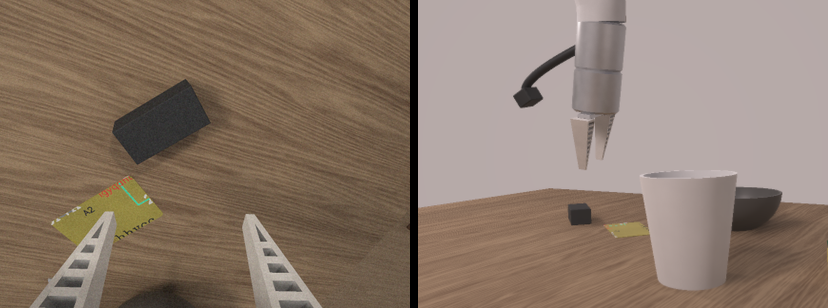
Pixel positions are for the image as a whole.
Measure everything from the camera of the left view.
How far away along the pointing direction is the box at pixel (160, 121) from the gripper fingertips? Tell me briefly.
2.7in along the approach axis.
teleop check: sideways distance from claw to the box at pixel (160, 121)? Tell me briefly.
0.5in left to line up with the box at pixel (160, 121).
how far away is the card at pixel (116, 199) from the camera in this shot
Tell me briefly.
That's 8.7in.
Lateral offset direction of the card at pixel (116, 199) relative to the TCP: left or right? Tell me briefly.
The card at pixel (116, 199)? left.
